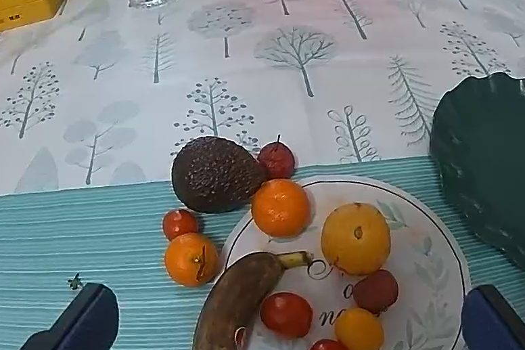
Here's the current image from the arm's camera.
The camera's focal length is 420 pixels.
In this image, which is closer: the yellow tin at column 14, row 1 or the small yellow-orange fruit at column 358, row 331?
the small yellow-orange fruit
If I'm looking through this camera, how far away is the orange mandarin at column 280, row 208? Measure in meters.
0.313 m
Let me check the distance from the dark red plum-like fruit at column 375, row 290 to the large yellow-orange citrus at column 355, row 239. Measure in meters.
0.040 m
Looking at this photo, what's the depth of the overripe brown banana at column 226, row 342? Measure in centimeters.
25.6 cm
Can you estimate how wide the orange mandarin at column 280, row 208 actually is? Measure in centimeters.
4.7 cm
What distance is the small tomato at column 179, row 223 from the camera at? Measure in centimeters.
31.6 cm
